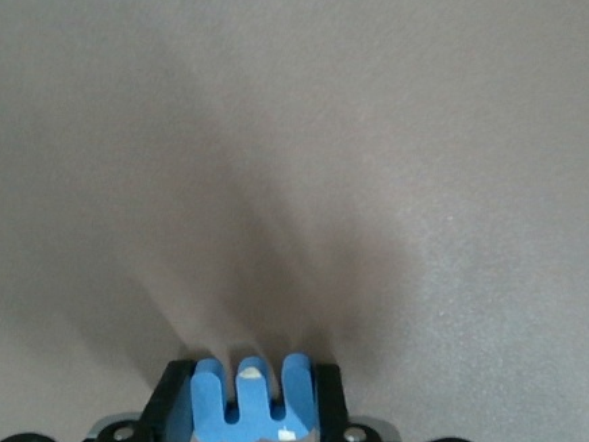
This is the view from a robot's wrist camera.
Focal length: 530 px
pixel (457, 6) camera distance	0.14 m.
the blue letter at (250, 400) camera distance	0.15 m.
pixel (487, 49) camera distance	0.14 m.
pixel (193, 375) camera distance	0.15 m.
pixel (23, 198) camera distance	0.15 m.
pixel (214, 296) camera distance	0.15 m.
